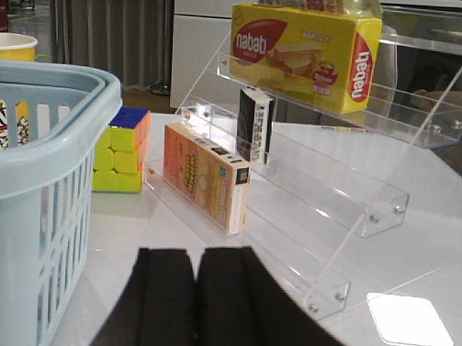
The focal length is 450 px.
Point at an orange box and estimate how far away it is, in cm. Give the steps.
Position in the image: (313, 57)
Edge pixels: (297, 98), (308, 10)
Span in the image = √((308 - 297)² + (98 - 10)²) = 89 px
Actual span ≈ 9.2 cm
Distance = focal length · actual span / span in the image = 450 · 9.2 / 89 = 46.5 cm
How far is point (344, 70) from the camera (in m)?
0.439
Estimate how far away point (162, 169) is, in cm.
62.4
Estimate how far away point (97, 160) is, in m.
0.567
